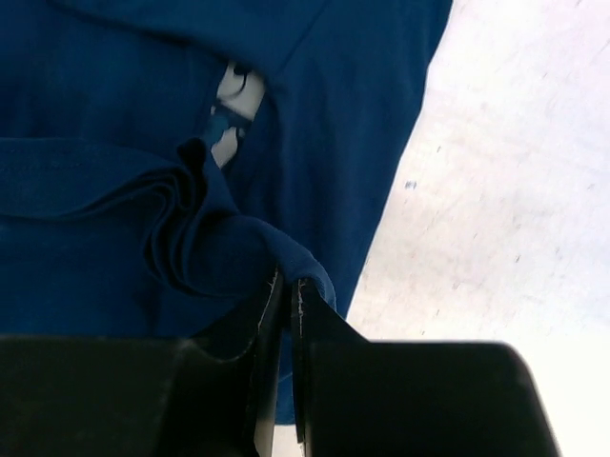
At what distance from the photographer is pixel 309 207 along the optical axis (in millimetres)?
205

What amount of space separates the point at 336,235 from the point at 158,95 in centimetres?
11.8

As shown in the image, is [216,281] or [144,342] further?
[216,281]

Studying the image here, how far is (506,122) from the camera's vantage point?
0.23 meters

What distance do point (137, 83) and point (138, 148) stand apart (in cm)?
3.2

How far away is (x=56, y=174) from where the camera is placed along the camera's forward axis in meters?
0.16

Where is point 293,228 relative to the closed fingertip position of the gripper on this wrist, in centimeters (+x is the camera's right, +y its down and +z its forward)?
(0.0, -2.0, 5.5)

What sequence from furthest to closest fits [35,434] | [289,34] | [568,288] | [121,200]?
[568,288], [289,34], [121,200], [35,434]

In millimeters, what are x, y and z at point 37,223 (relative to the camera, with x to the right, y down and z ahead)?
(-114, -5, 158)

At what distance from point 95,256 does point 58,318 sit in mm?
37

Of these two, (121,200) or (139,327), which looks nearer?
(121,200)

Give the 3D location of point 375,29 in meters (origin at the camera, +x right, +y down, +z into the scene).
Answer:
(0.036, -0.107, 0.192)

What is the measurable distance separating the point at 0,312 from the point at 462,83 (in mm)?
269

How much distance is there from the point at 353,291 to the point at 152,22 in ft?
0.58

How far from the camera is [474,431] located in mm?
30

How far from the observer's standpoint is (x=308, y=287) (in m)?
0.12

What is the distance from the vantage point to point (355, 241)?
0.705 ft

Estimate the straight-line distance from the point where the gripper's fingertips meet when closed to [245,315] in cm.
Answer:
5.5

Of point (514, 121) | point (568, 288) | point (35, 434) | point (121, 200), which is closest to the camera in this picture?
point (35, 434)

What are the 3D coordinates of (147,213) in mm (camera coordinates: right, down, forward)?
(-72, -9, 169)

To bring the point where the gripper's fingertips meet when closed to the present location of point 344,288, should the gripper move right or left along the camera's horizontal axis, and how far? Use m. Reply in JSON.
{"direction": "right", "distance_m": 0.029}

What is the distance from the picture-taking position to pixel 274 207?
0.660ft

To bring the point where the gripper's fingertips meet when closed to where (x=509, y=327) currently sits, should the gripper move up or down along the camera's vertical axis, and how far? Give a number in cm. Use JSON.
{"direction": "down", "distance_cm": 5.1}

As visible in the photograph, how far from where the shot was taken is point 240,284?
6.21 inches

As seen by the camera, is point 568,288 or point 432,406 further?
point 568,288

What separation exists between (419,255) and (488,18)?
14.5cm

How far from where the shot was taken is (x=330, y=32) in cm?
18.8
